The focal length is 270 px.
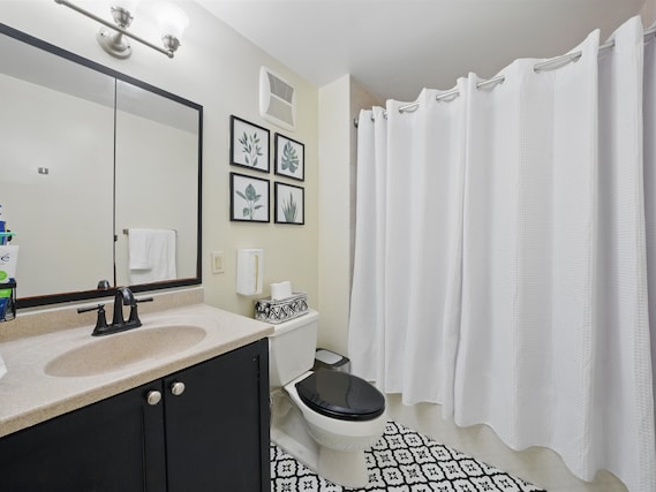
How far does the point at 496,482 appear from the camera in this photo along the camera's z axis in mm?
1343

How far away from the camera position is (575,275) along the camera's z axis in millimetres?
1137

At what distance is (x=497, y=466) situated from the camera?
1.43 metres

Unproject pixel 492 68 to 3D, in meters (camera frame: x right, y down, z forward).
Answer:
(1.01, -1.10, 1.74)

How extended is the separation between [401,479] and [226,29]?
2.37 m

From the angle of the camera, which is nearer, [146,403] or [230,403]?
[146,403]

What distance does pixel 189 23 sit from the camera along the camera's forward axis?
1.21 m

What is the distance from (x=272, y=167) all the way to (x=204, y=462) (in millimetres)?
1342

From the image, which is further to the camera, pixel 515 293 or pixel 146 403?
pixel 515 293

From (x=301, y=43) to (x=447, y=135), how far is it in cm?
94

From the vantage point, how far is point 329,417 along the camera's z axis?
1192 millimetres

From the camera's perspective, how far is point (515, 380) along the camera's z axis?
122 cm

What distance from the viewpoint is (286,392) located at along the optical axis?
1348 millimetres

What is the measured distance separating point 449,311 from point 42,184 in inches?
67.0

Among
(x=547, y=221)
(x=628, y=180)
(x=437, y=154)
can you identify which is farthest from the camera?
(x=437, y=154)

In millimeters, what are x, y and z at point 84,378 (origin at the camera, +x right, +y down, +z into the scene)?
(-551, 299, 593)

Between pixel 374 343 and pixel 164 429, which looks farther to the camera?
pixel 374 343

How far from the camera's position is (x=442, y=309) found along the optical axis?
1.49 m

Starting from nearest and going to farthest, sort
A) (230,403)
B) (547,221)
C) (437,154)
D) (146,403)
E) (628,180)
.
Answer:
(146,403)
(230,403)
(628,180)
(547,221)
(437,154)

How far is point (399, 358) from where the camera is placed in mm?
1626

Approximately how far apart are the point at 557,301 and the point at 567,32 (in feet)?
4.52

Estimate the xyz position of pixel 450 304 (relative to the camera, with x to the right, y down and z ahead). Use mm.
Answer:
(601, 292, 1394)

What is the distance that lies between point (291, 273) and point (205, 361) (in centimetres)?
97
